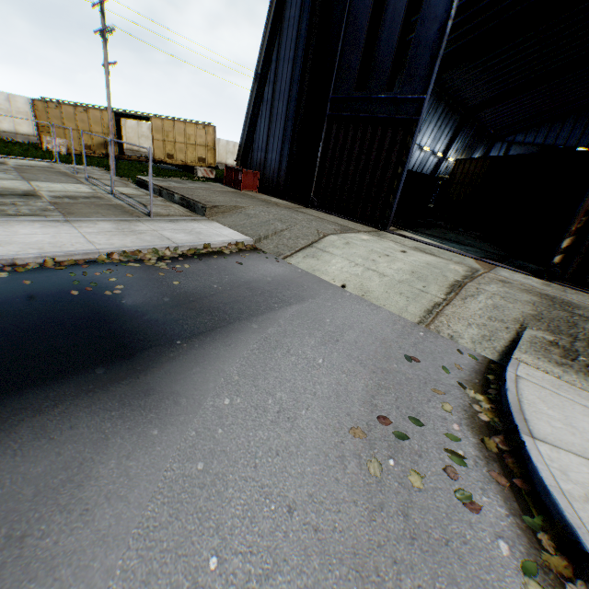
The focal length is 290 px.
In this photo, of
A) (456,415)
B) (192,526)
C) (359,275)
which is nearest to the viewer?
(192,526)

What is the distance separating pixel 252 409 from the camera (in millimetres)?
3549

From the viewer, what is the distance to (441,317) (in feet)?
22.0

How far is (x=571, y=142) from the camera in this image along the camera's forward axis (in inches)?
1622

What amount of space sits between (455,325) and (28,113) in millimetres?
35752

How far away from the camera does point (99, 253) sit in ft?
22.1

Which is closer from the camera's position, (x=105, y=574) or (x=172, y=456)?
(x=105, y=574)

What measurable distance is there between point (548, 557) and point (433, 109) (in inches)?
1456

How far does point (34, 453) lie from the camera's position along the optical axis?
105 inches

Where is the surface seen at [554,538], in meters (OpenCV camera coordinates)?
(2.42, 2.28, 2.74)

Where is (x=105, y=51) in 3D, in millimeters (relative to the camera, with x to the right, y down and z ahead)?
(-10195, -13122, 15875)

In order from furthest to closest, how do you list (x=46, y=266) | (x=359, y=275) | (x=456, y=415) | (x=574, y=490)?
(x=359, y=275)
(x=46, y=266)
(x=456, y=415)
(x=574, y=490)

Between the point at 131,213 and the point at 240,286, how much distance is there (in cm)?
627

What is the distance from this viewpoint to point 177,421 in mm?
3219

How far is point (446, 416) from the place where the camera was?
4.03m

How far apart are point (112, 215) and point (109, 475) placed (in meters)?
9.11

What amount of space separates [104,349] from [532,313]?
8411mm

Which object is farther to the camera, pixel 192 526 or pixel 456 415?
pixel 456 415

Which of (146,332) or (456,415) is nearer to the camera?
(456,415)

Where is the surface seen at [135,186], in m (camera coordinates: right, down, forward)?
(-8.30, -5.66, 15.41)

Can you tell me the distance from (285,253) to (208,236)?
247 cm

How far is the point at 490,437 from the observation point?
12.5 ft

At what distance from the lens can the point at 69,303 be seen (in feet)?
16.2
